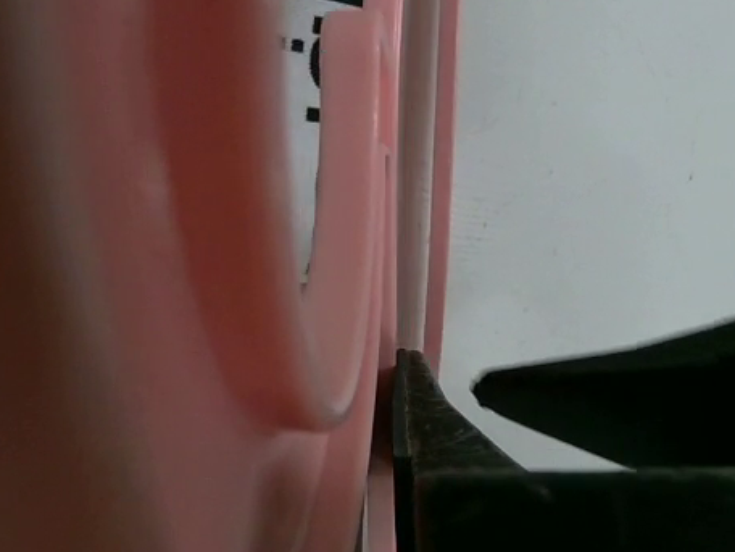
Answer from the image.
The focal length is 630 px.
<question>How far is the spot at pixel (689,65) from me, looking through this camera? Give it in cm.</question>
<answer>around 33.4 centimeters</answer>
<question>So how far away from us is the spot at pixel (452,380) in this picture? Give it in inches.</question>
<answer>around 10.2 inches</answer>
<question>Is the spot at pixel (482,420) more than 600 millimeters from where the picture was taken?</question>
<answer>no</answer>
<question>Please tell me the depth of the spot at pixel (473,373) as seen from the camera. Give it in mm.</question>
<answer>around 266 millimeters</answer>
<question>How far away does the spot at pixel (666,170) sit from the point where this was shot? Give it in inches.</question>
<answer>around 13.3 inches</answer>
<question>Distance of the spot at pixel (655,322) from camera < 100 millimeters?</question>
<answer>no</answer>
